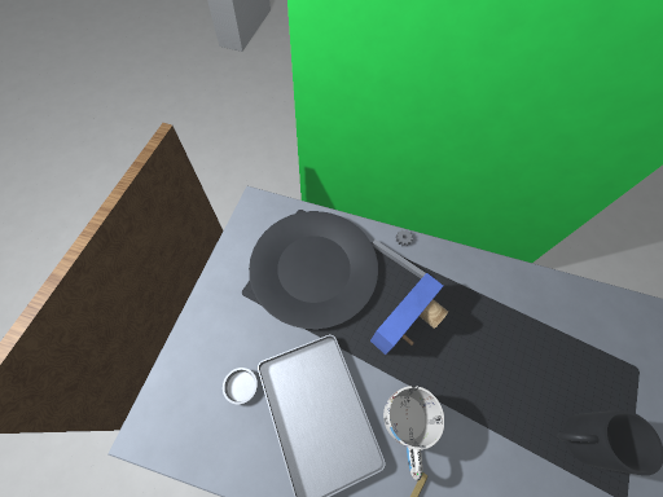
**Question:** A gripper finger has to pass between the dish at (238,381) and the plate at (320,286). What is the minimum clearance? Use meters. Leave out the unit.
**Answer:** 0.089

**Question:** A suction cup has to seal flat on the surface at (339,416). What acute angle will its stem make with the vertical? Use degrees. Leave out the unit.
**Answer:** 0

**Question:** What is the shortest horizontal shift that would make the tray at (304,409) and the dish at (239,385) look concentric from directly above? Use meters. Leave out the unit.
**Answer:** 0.126

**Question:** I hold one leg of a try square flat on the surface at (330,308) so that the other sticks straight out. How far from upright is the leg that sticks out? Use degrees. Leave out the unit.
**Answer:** 15

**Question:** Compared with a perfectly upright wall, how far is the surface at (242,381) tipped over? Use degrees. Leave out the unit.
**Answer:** 89

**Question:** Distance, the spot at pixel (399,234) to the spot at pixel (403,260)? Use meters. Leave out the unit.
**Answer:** 0.056

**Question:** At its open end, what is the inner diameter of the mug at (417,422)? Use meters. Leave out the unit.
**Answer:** 0.072

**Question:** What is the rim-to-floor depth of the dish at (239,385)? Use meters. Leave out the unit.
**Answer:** 0.012

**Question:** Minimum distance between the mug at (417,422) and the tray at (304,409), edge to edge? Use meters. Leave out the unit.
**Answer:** 0.020

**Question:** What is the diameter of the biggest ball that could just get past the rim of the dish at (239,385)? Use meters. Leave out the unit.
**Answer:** 0.046

